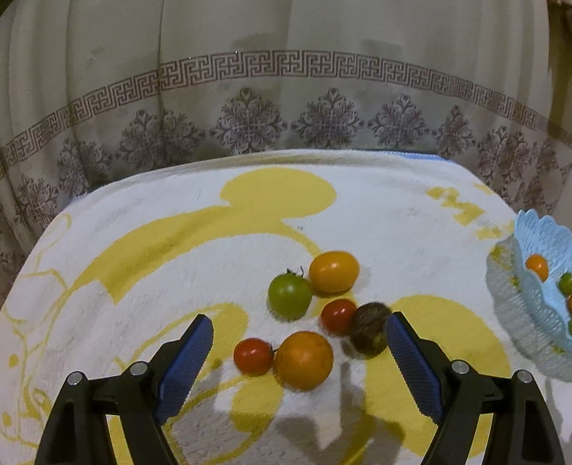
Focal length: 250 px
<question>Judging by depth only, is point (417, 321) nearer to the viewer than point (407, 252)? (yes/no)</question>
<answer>yes</answer>
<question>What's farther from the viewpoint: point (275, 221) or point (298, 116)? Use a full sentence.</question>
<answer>Depth comparison of point (275, 221) and point (298, 116): the farther is point (298, 116).</answer>
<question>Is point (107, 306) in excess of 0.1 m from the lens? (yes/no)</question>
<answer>yes</answer>
